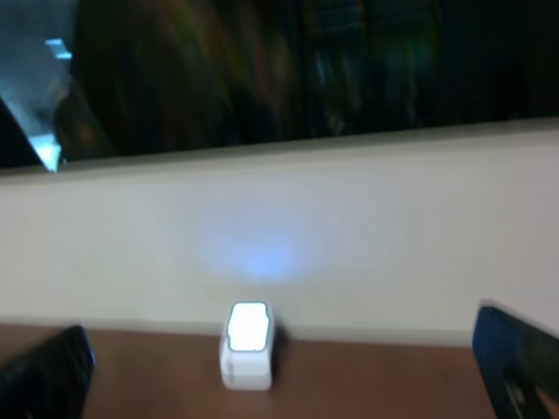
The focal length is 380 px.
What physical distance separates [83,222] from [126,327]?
0.262m

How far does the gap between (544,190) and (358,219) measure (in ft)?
0.986

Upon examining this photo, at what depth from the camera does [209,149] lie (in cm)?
75.5

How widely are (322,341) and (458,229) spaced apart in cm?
33.4

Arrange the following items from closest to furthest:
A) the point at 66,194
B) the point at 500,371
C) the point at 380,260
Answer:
the point at 500,371 → the point at 380,260 → the point at 66,194

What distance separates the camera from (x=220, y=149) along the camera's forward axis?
74.8cm

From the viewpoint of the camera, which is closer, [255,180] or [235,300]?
[255,180]

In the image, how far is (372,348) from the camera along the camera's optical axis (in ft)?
2.365

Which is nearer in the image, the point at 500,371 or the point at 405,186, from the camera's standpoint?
the point at 500,371

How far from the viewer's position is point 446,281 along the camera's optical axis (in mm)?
694

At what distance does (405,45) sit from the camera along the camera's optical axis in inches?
24.49

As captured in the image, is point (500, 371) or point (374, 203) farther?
point (374, 203)

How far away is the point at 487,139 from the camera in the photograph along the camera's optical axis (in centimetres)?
61.9

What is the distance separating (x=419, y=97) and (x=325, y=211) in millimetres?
254

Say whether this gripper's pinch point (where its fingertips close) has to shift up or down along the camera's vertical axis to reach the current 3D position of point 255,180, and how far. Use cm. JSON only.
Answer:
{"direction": "up", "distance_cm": 8.9}

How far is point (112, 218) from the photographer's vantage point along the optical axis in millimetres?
814

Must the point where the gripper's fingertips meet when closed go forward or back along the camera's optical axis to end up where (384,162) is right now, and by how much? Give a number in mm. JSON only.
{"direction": "forward", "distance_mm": 564}

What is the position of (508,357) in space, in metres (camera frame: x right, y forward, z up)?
(0.048, 0.080, -0.031)

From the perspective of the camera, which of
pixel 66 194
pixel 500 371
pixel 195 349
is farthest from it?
pixel 66 194

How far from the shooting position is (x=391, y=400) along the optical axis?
59.6 centimetres

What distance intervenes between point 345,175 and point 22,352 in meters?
0.797

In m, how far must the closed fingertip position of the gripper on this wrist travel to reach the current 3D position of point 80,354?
0.045

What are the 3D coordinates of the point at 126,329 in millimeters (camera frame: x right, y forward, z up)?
(-355, 865, -279)

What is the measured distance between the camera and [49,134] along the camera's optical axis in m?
0.835

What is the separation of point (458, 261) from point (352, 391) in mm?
293

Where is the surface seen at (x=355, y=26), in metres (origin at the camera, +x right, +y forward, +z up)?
(0.127, 0.630, 0.306)

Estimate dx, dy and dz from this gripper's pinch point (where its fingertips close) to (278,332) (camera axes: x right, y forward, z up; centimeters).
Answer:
(0.1, 70.3, -22.5)
